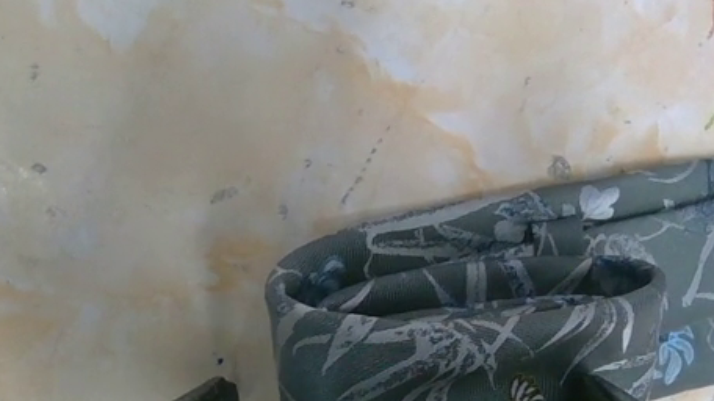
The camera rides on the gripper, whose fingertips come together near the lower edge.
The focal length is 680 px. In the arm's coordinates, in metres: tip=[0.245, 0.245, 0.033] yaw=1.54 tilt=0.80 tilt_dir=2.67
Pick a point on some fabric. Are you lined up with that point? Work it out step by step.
Fabric: at (429, 397)
Where the gripper would land if lowered vertically: (405, 392)
Offset right in the picture ~ -0.004 m
Offset up in the picture ~ 0.006 m
Picture right, in the arm's axes = (cos(yaw), sin(yaw)) = (cos(1.54), sin(1.54)) = (0.031, 1.000)
Picture up, in the arm's axes = (-sin(yaw), cos(yaw)) = (-1.000, 0.031)
Move = offset right * picture right + offset up * picture up = -0.004 * (0.031, 1.000) + 0.006 * (-1.000, 0.031) = (-0.006, -0.004) m
New position = tip + move = (0.245, 0.245) + (-0.006, -0.004) = (0.239, 0.241) m
Distance to move = sqrt((-0.006)**2 + (-0.004)**2) = 0.007 m
Lined up (within 0.02 m)? 0.007 < 0.02, so yes
